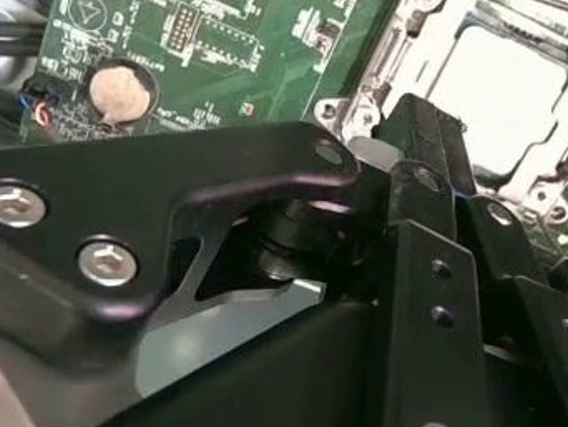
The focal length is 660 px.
> Of the two, the spot at pixel column 117, row 87 and the spot at pixel column 442, row 191, which is closest to the camera? Reply in plain English.
The spot at pixel column 442, row 191, by the look of it.
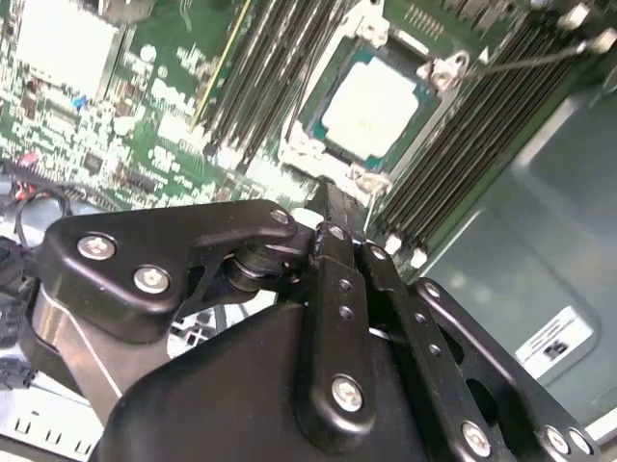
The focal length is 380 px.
> Of the two, the spot at pixel column 240, row 372 and the spot at pixel column 255, row 117, which is closest to the camera? Reply in plain English.
The spot at pixel column 240, row 372, by the look of it.
